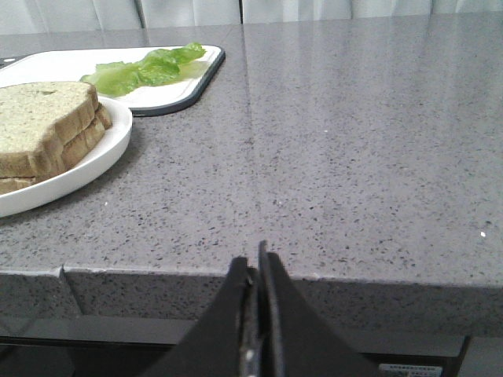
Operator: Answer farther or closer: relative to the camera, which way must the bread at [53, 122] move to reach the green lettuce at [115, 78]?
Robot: farther
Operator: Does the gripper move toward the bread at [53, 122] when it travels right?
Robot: nope
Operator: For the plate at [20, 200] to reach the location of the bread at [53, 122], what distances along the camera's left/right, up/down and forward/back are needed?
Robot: right: 1 mm, up: 53 mm, forward: 37 mm
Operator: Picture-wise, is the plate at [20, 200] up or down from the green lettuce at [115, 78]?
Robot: down
